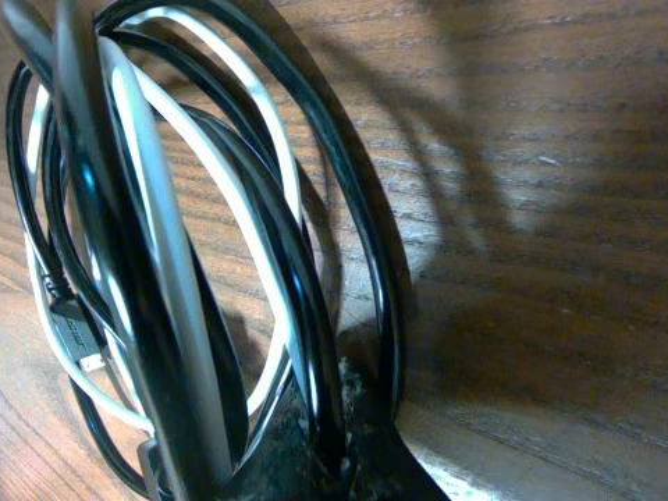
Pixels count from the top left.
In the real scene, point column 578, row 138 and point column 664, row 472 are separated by 5.1 cm, point to point.
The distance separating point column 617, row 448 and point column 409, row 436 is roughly 3.6 cm.
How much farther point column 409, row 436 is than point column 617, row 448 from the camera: 2.1 cm.
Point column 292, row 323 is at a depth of 7.7 cm.
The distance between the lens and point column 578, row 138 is 6.6 cm.
